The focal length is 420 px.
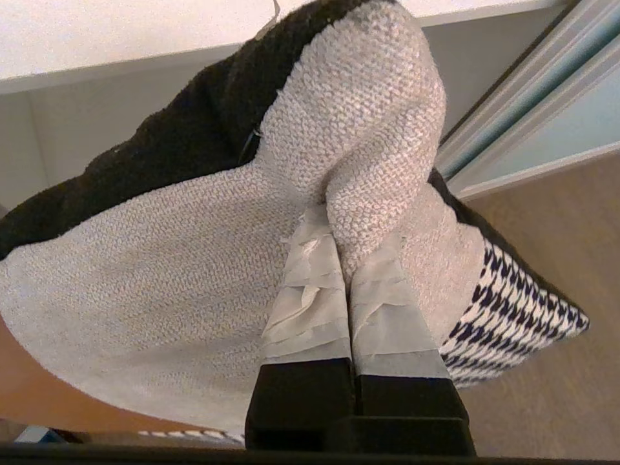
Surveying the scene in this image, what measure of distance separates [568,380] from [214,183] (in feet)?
3.907

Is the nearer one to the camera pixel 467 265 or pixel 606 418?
pixel 467 265

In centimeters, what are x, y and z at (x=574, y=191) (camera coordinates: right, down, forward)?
(81.5, -12.7, 133.7)

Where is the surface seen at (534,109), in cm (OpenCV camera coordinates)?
(37.7, -20.8, 73.0)

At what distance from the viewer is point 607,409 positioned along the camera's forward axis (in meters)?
1.038

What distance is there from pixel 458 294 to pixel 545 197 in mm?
1263

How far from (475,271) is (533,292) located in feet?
0.331

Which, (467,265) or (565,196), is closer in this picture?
(467,265)

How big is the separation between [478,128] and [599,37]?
213 mm

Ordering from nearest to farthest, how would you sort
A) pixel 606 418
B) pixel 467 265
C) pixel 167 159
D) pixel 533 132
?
pixel 167 159
pixel 467 265
pixel 533 132
pixel 606 418

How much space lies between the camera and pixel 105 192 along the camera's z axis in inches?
6.29

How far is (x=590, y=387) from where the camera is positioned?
1062 millimetres

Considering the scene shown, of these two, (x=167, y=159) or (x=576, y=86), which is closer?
(x=167, y=159)

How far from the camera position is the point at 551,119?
2.419ft

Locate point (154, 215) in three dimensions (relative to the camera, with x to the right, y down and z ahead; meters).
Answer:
(-0.058, -0.006, 0.154)

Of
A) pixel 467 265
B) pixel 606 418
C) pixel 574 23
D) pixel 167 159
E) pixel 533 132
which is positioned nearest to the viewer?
pixel 167 159

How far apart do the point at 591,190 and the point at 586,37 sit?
37.87 inches

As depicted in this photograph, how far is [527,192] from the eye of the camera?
128.6cm

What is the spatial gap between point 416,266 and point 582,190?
56.75 inches

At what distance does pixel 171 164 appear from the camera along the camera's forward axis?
5.80 inches

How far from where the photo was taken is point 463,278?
0.212 metres

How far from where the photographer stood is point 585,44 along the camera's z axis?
59.1 centimetres

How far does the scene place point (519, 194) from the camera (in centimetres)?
127.1
